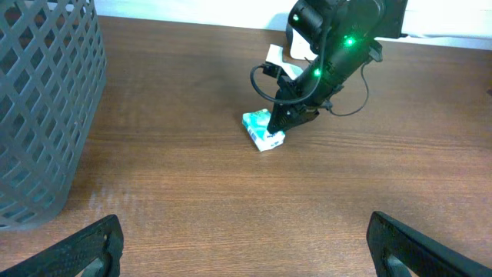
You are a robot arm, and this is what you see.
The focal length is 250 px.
1. Along the approach vector, what's the offset from the TCP to the basket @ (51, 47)? Tell me briefly.
Close to 222 mm.
2. In the gripper's own coordinates, how far up or down is the basket from its approach axis? Answer in a sentence.
Nudge it 43 mm up.
3. Measure the sideways offset of the basket from the jaws. Tell me briefly.
Should be 218 mm to the left.
